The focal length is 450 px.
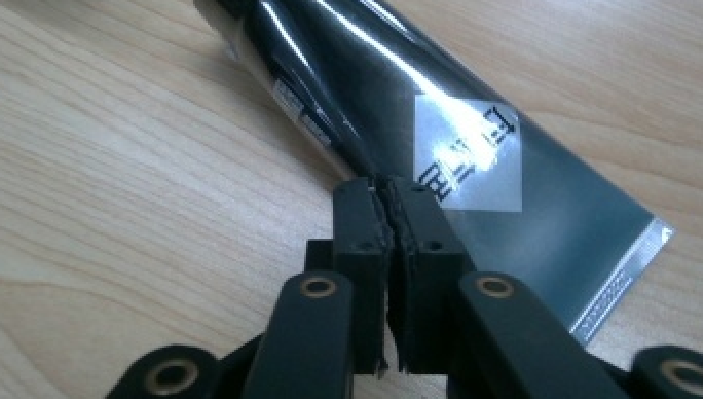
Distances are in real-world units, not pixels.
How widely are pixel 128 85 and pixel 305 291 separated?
111mm

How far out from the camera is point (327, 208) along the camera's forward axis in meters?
0.129

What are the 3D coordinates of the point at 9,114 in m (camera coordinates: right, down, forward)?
(-0.109, -0.027, 0.137)

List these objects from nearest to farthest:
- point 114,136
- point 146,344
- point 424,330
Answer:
point 424,330 < point 146,344 < point 114,136

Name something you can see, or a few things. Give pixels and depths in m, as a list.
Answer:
- black tube [389,116]: 0.113 m

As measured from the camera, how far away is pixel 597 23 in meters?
0.162

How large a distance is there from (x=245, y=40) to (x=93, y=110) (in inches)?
2.28

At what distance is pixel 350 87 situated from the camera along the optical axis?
4.49 inches

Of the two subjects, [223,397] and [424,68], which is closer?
[223,397]

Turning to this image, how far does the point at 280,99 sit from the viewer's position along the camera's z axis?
121 mm

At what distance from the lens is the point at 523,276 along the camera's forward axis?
11.1cm

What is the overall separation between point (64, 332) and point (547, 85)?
0.161 meters

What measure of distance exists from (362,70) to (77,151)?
0.090m

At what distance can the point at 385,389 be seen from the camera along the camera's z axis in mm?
110

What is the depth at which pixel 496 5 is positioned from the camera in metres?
0.163

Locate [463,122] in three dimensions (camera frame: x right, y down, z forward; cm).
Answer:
(2.8, -2.0, 11.4)

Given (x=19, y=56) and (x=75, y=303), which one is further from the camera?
(x=19, y=56)

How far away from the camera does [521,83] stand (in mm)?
150
